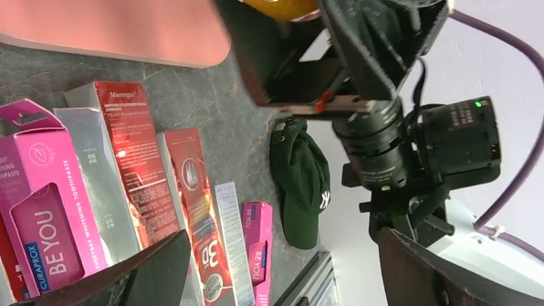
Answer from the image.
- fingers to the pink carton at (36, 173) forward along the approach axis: 2.3 inches
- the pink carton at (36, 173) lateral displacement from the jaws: left: 5.6 inches
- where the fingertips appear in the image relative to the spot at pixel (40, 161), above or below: below
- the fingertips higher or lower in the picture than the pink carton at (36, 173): lower
